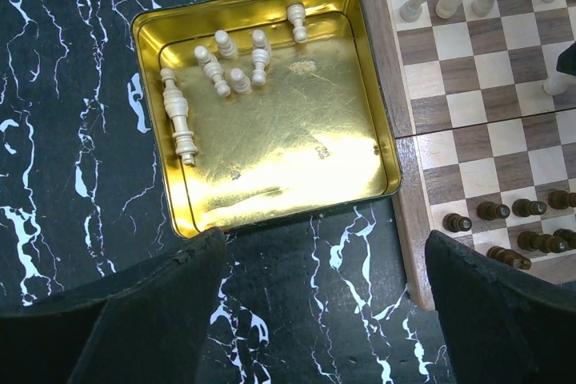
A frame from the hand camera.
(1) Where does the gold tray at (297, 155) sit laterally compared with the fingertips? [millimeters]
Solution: left by 26 millimeters
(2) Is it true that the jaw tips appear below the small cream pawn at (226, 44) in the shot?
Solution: yes
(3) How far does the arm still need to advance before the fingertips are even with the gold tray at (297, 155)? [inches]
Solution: 5.3 inches
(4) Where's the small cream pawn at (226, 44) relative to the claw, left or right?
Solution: left
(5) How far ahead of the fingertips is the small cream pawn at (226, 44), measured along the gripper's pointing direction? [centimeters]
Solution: 18.8 centimeters
